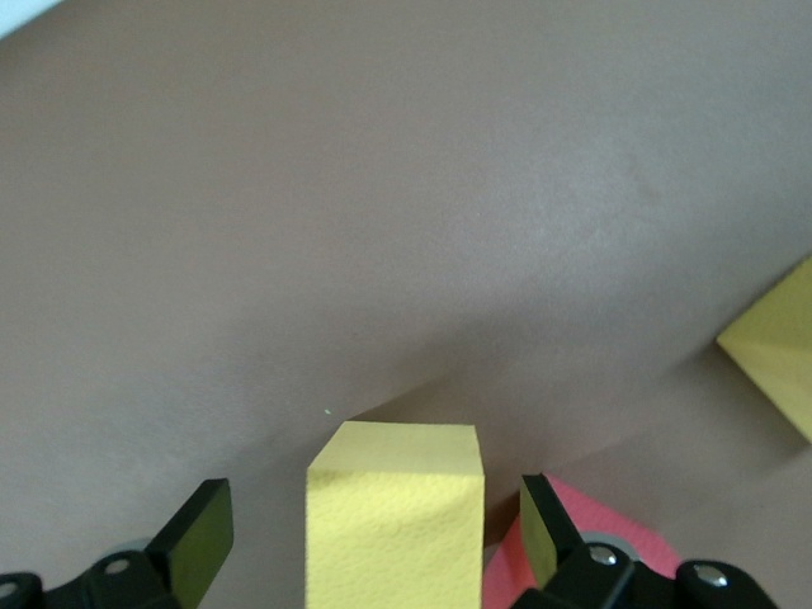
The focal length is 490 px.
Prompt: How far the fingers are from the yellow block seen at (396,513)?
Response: 1.3 centimeters

